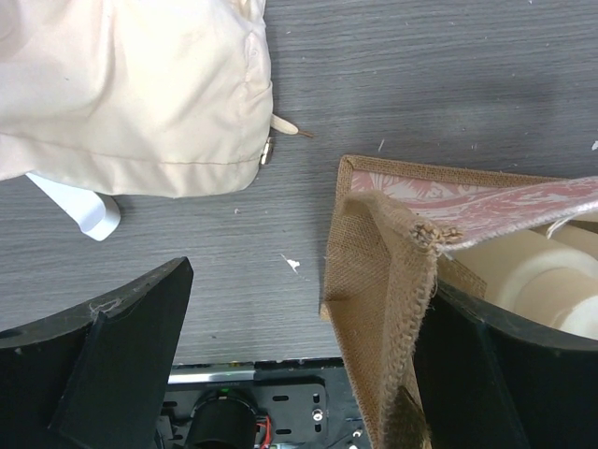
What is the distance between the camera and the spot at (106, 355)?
About 0.082m.

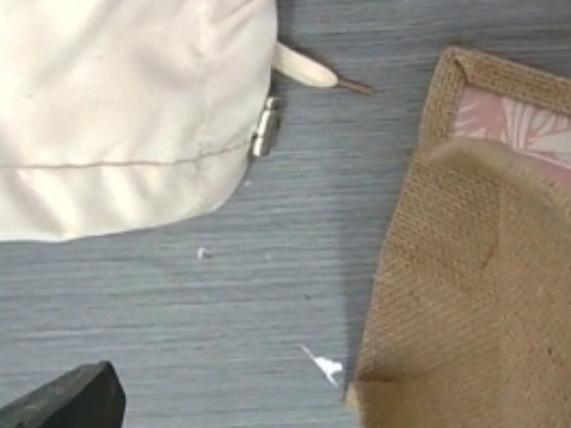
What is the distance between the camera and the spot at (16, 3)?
About 0.268m.

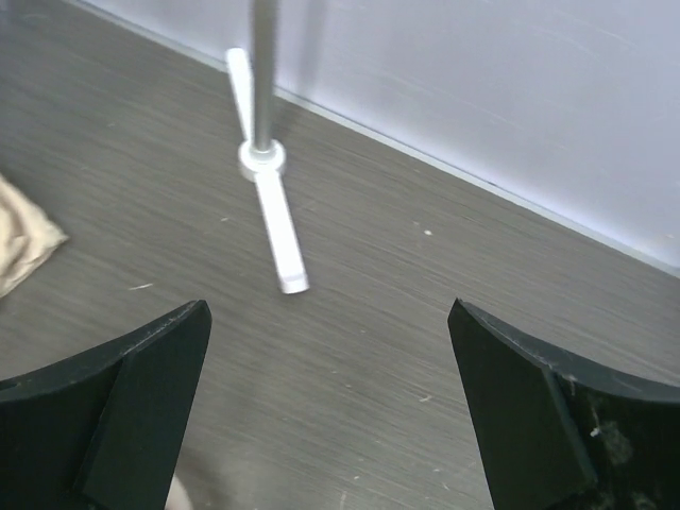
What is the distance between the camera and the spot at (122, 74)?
About 0.572m.

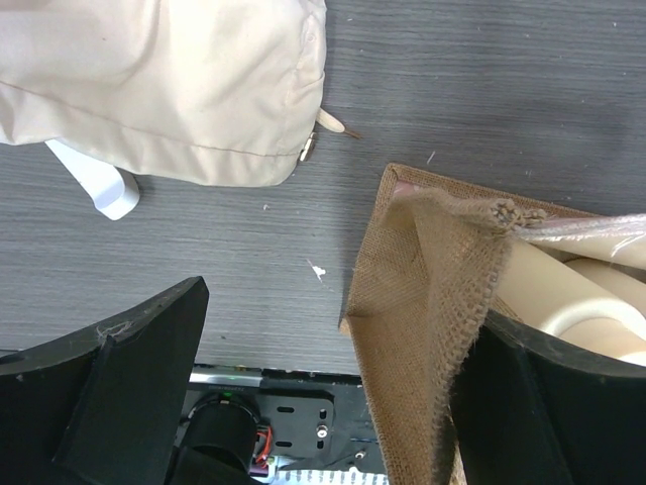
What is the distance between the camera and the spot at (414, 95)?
About 0.294m.

